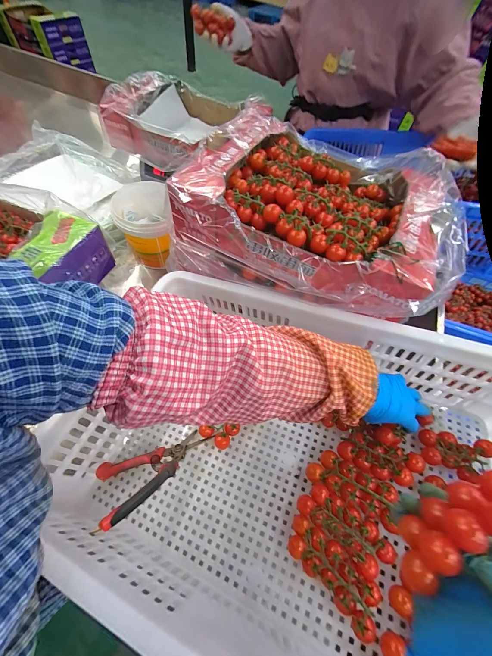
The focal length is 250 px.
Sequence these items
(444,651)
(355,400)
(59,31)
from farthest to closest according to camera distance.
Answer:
(59,31), (355,400), (444,651)

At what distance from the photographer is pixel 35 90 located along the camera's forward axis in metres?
1.19

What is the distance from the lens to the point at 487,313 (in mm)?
1236

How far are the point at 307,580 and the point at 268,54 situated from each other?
54.48 inches

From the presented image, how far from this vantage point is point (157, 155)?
0.70 metres

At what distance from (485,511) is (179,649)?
10.56 inches

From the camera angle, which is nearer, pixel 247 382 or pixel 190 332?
pixel 190 332

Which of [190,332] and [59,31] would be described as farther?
[59,31]

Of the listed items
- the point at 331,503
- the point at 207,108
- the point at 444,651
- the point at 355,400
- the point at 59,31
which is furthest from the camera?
the point at 59,31

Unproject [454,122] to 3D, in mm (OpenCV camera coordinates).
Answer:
(474, -466, 574)

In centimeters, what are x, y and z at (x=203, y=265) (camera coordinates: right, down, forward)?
(-7.7, -11.4, 46.3)

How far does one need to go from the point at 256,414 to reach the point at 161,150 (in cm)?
74.2

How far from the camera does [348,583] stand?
1.029 feet

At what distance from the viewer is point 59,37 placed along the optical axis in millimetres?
1549

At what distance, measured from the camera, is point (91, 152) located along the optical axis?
79.2cm

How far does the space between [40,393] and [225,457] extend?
1.128 ft

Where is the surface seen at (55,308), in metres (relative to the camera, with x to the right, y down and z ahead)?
(-0.114, -0.011, 0.151)

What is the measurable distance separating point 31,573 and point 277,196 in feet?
1.56

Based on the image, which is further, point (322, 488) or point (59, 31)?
point (59, 31)

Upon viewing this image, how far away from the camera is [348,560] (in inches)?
12.96

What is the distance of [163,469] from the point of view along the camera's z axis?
1.218 feet

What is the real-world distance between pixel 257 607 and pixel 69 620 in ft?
3.52

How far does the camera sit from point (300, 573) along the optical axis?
0.34 metres
